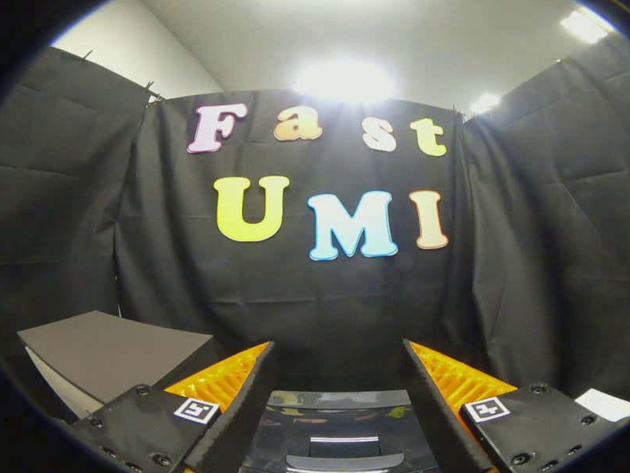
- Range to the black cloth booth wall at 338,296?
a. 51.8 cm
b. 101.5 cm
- b.
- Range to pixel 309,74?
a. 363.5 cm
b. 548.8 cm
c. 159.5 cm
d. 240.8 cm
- d.
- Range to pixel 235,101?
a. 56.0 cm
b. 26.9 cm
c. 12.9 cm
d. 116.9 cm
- d.
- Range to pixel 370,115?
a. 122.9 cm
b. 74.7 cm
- a.
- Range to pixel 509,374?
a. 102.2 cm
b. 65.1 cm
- b.
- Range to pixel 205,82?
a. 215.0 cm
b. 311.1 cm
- a.
